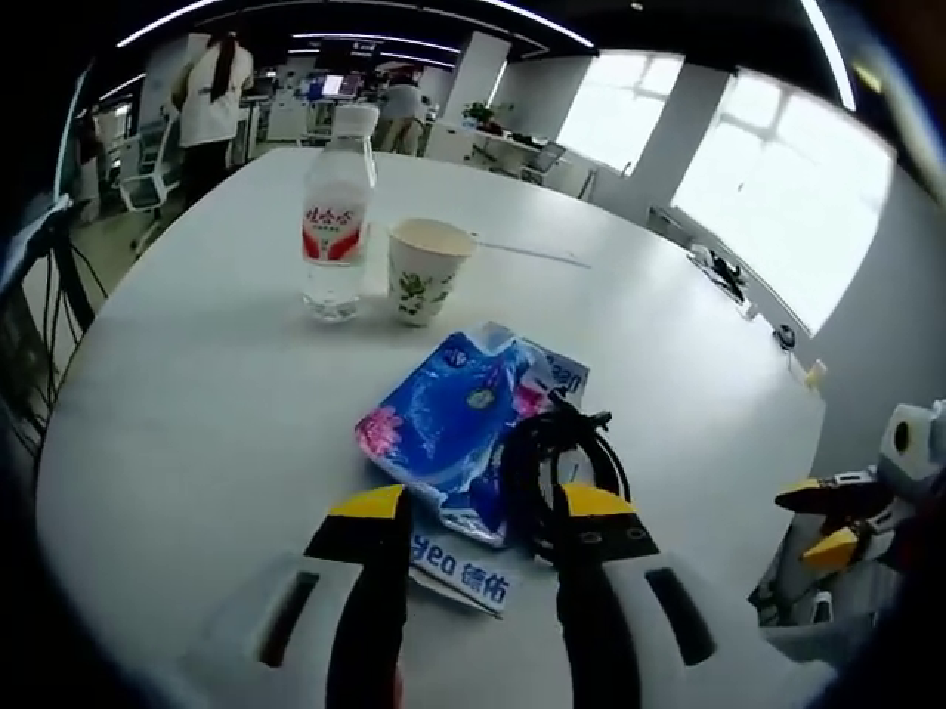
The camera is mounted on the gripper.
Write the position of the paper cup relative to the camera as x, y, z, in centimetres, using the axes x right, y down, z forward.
(-4.1, -6.6, 22.7)
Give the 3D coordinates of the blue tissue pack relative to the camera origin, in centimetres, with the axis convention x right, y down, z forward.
(-2.8, 4.8, 18.0)
